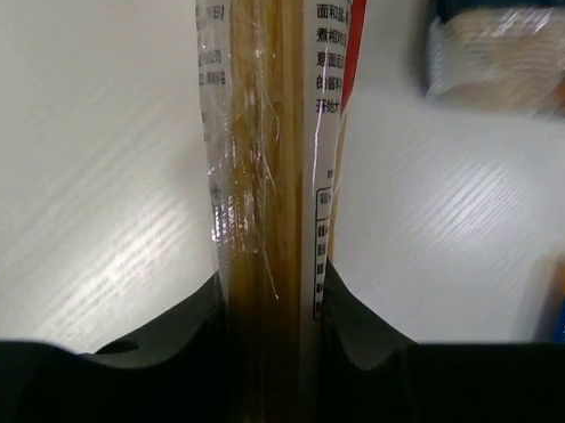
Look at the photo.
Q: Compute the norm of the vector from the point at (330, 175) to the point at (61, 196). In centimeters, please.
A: 16.8
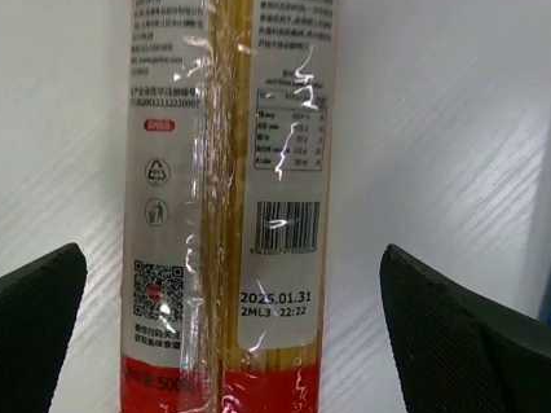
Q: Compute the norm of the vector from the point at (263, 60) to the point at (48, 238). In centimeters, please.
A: 11.8
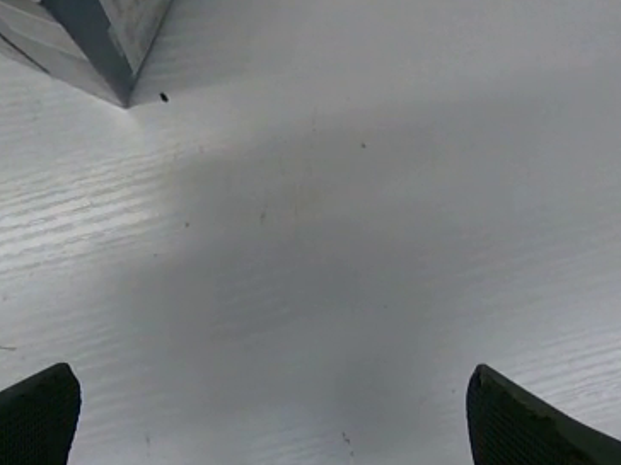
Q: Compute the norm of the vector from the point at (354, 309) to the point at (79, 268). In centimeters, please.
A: 11.3
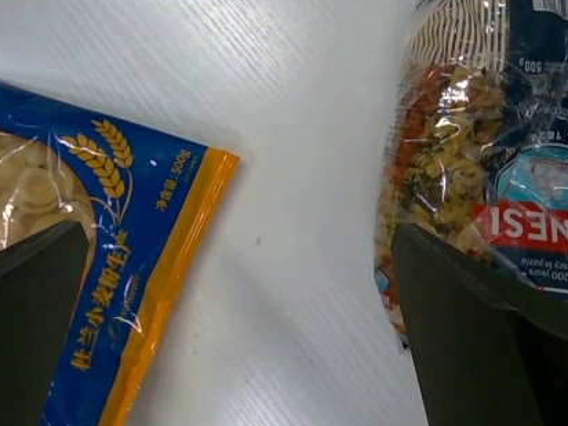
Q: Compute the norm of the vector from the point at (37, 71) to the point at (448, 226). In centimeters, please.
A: 23.9
